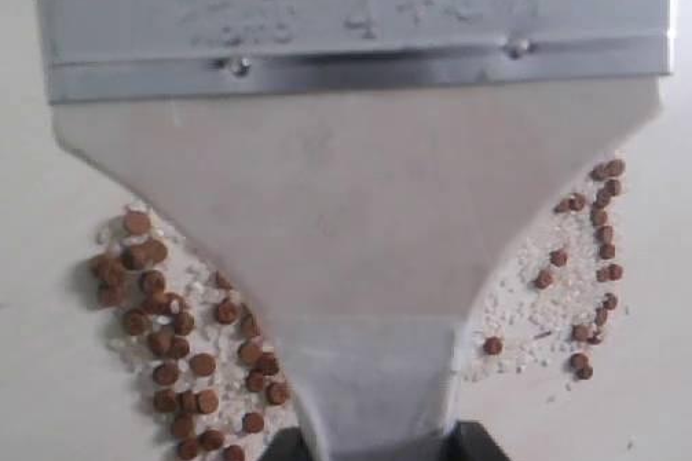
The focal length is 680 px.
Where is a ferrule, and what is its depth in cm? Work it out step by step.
Pixel: (346, 62)
Edge pixels: (43, 49), (670, 49)
Apparent size = 670 − 43 = 627 px
Physical size ≈ 9.2 cm
Distance = focal length × physical size / apparent size = 680 × 9.2 / 627 = 10.0 cm
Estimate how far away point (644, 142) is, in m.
0.299
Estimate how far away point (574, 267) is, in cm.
29.4
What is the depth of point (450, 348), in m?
0.108
